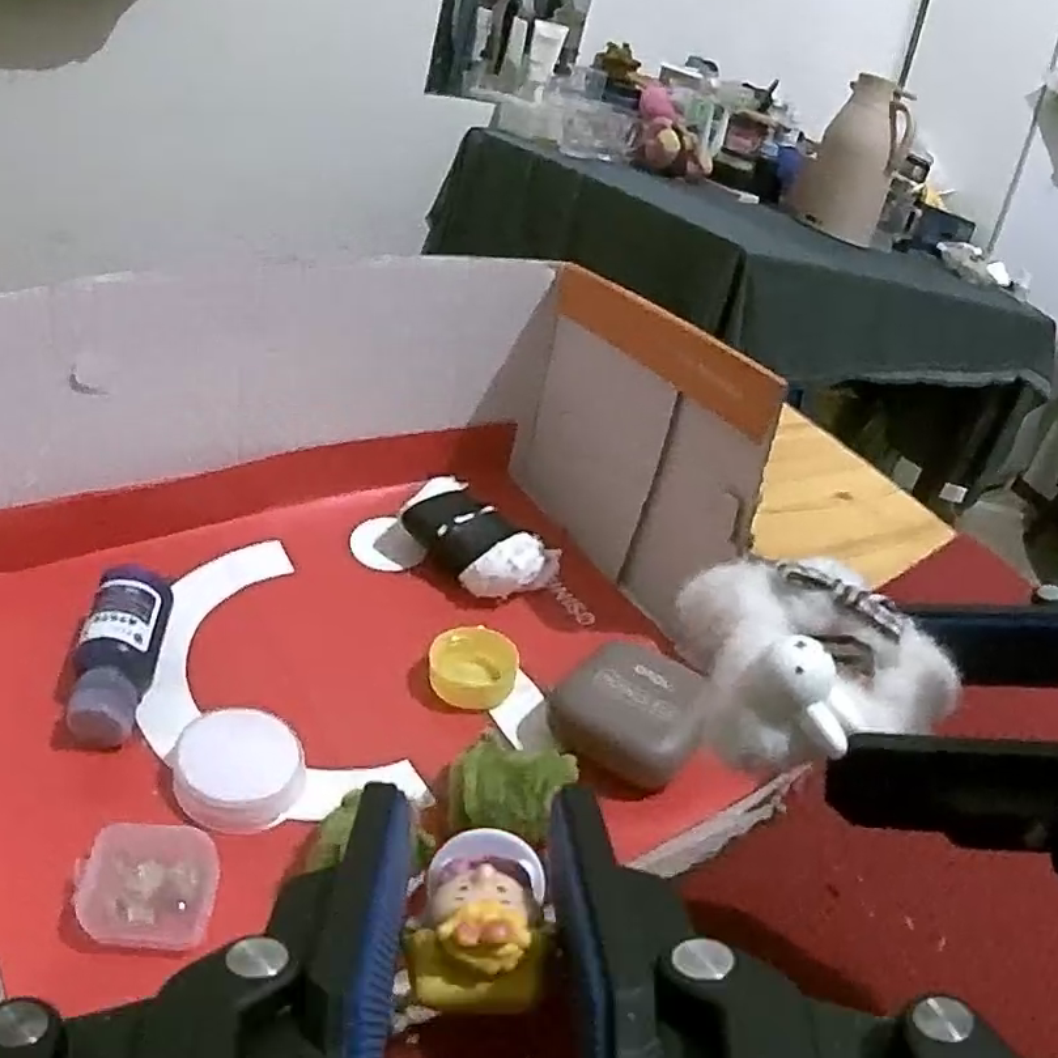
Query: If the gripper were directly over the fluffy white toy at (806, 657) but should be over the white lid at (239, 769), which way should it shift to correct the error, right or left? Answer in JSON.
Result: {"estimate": "left"}
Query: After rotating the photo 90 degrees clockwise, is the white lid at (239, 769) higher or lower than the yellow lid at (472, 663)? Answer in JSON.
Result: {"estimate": "higher"}
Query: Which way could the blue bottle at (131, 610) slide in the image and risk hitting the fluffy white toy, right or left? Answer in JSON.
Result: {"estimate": "right"}
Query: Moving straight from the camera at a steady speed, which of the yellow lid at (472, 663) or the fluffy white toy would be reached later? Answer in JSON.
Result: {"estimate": "the yellow lid"}
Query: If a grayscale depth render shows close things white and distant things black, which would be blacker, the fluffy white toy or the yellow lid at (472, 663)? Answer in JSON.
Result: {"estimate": "the yellow lid"}
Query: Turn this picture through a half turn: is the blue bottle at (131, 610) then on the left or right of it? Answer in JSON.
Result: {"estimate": "right"}
